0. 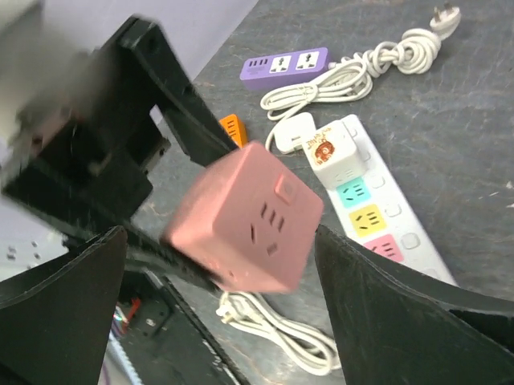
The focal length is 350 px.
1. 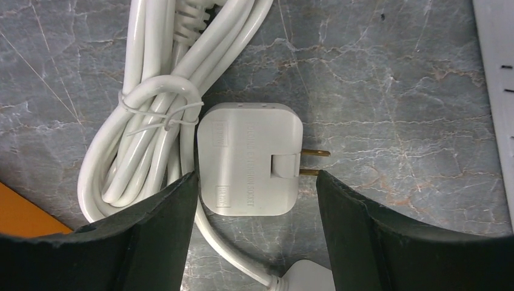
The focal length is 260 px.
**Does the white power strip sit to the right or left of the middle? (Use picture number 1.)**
right

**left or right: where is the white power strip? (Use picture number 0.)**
right

